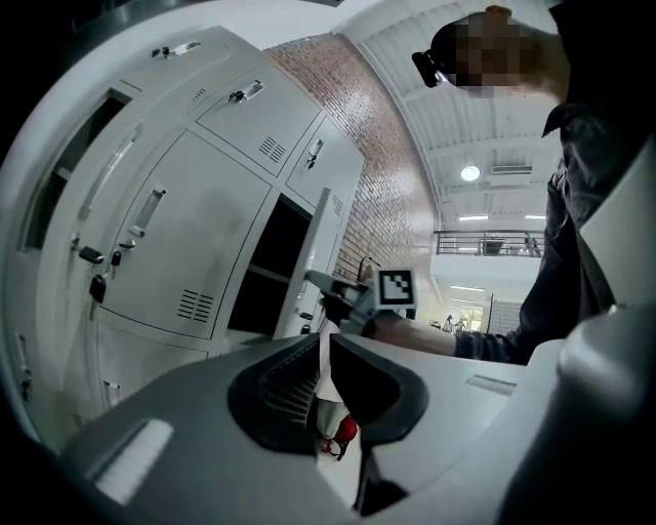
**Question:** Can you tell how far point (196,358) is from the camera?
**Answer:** 26.3 cm or so.

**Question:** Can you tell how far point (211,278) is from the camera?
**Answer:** 29.8 cm or so.

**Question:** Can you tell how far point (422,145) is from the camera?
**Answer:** 349.1 cm or so.

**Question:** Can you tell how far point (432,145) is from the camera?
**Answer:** 360.8 cm or so.

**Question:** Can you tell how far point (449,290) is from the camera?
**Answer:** 547.3 cm or so.

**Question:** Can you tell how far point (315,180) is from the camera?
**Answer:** 49.4 cm or so.

